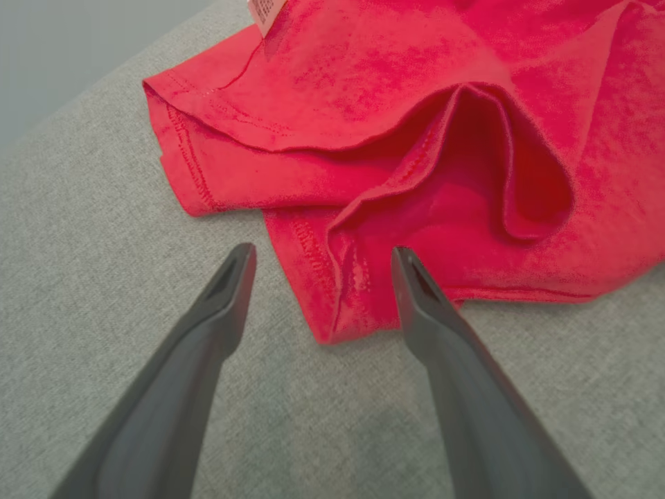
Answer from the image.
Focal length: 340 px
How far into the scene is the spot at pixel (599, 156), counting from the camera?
Close to 136mm.
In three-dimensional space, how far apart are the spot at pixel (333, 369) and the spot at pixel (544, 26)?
Approximately 190mm.
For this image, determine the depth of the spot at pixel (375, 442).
Around 118mm.
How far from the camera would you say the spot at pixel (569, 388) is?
Close to 116mm.
